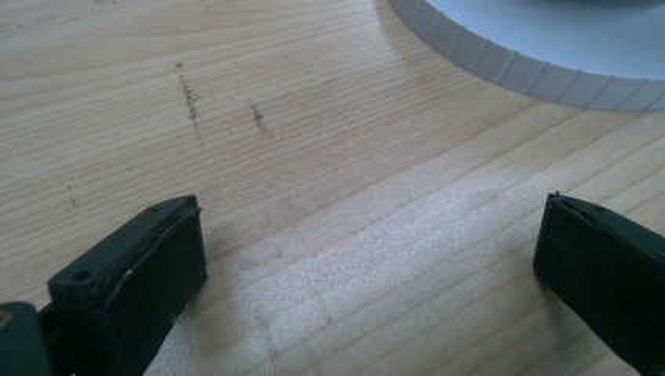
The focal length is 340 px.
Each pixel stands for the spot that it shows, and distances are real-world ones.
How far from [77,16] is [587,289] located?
20.6 cm

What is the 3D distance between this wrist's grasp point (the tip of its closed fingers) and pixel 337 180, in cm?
1.3

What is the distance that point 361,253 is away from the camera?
0.343 ft

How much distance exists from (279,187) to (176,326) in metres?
0.051

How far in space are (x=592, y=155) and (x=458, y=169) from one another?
4.9 cm

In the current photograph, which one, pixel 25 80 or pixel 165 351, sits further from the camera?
pixel 25 80

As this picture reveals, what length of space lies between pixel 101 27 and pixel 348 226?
13.7 cm

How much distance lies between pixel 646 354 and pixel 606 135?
3.55 inches

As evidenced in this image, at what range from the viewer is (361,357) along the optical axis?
0.302 feet

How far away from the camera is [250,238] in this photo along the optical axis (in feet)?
0.347

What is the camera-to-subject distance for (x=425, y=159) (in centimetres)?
11.9

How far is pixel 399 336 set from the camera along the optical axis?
94 mm

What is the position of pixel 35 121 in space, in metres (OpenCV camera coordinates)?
(-0.108, -0.024, 0.122)

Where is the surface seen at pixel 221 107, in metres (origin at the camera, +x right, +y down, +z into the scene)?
(-0.042, -0.030, 0.128)

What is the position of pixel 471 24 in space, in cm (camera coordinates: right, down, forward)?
(5.2, -6.2, 12.7)

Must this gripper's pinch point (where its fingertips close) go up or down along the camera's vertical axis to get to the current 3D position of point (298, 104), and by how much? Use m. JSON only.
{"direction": "up", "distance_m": 0.039}

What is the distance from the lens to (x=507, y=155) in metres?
0.120

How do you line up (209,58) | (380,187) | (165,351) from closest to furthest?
1. (165,351)
2. (380,187)
3. (209,58)

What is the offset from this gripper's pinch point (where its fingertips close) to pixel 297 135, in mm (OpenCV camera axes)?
(-22, -26, 9)

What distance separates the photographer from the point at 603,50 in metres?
0.120

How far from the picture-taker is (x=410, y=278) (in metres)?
0.101

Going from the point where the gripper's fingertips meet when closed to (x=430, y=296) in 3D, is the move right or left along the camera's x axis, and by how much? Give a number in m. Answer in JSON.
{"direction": "right", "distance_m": 0.019}

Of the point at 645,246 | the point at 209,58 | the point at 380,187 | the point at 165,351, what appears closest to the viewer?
the point at 645,246

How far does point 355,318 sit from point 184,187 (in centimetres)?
6.9

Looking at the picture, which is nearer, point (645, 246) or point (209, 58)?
point (645, 246)

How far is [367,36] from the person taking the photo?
14.6cm

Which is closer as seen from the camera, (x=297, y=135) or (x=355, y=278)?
(x=355, y=278)
